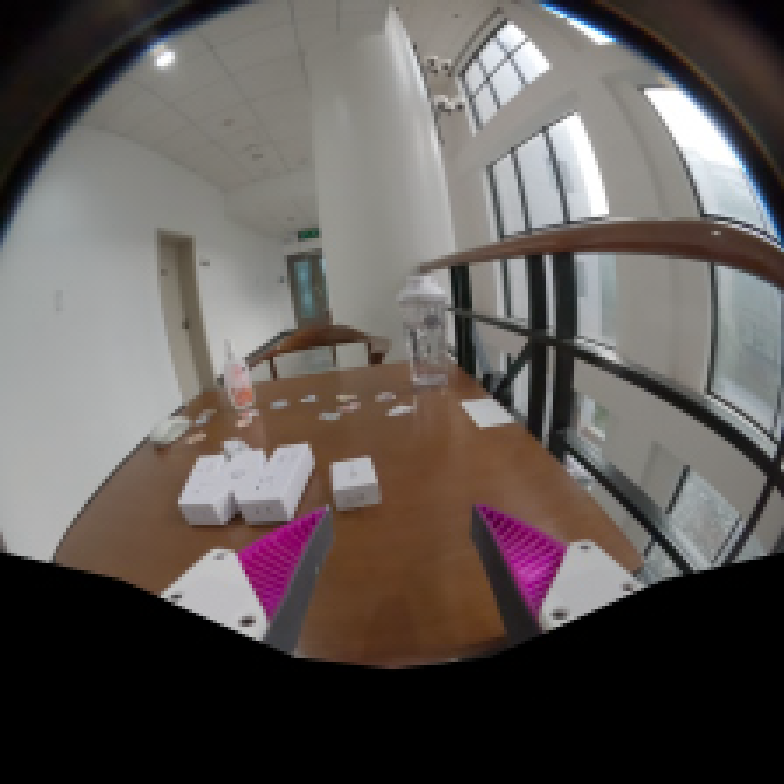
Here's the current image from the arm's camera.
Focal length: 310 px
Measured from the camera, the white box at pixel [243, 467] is 320 millimetres away.
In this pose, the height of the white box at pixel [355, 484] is 29 millimetres.
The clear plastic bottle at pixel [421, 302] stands 197 millimetres high.
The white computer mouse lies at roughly 478 millimetres from the camera.
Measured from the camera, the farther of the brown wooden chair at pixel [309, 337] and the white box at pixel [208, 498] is the brown wooden chair.
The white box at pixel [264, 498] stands 34 millimetres high.
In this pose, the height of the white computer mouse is 33 millimetres.
